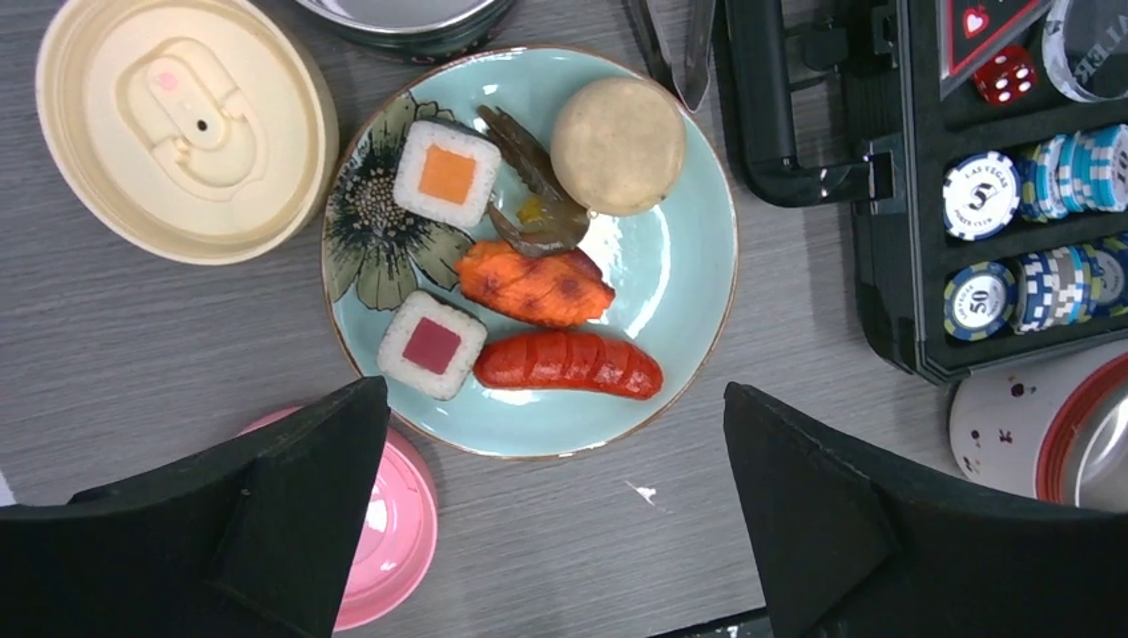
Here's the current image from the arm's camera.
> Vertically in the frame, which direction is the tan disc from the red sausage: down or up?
up
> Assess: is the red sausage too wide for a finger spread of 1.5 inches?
No.
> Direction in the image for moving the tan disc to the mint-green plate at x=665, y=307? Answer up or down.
down
